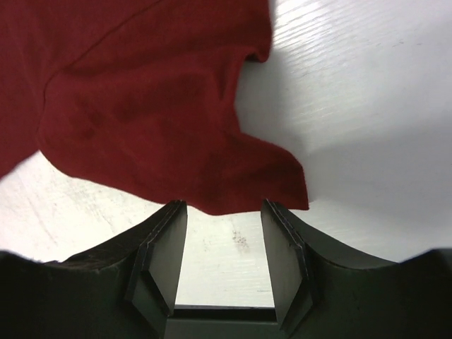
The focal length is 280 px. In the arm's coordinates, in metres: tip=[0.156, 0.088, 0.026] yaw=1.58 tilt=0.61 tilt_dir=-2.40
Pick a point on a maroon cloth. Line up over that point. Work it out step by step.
Maroon cloth: at (120, 87)
Spot straight below the gripper: (238, 181)
Error right in the picture ~ -0.072 m
Error up in the picture ~ 0.054 m
Picture right, in the arm's axes = (cos(yaw), sin(yaw)) = (cos(1.58), sin(1.58)) = (-0.009, 1.000)
Picture up, in the arm's axes = (-sin(yaw), cos(yaw)) = (-1.000, -0.009)
Move = error right * picture right + error up * picture up = -0.072 * (-0.009, 1.000) + 0.054 * (-1.000, -0.009) = (-0.053, -0.072) m
Goal = tip + move = (0.156, 0.088) + (-0.053, -0.072) = (0.103, 0.016) m
Length of the move = sqrt((-0.053)**2 + (-0.072)**2) = 0.089 m
Lined up to begin with (within 0.02 m)? 0.089 >= 0.02, so no
